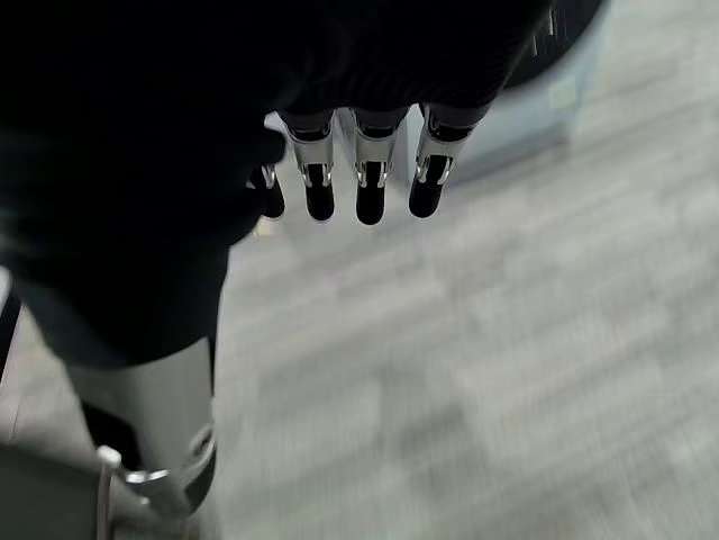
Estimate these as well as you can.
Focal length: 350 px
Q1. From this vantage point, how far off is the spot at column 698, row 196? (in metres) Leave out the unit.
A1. 0.748

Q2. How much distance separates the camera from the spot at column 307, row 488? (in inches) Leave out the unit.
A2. 21.7

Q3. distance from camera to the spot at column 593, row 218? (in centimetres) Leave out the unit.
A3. 76.0

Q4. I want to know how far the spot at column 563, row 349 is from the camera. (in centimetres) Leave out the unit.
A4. 60.3

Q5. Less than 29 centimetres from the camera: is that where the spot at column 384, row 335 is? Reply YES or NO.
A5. NO

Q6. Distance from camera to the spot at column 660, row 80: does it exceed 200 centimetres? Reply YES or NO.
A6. NO

